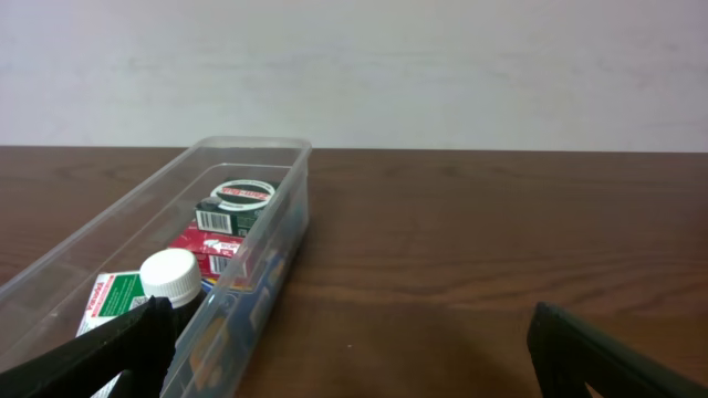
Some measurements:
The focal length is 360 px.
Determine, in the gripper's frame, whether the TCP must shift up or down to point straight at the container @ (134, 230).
Down.

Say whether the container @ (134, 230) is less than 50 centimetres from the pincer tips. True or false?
True.

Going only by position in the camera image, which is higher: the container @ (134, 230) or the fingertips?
The container @ (134, 230).

